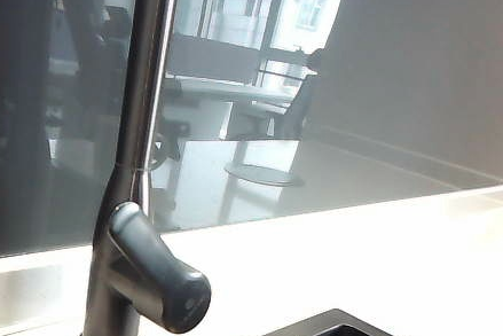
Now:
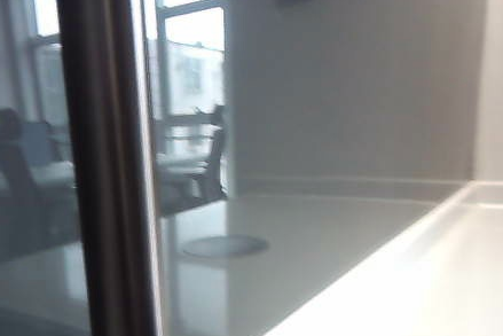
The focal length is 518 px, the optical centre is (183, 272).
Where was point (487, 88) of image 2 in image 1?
out of view
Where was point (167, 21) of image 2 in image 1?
out of view
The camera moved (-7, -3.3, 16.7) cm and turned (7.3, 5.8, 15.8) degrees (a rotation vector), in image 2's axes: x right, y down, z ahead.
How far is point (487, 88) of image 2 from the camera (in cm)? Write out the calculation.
In image 1: out of view, so can't triangulate
Estimated depth ≈ 108.3 cm
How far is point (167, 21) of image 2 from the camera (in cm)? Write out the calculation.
In image 1: out of view, so can't triangulate
Estimated depth ≈ 28.3 cm
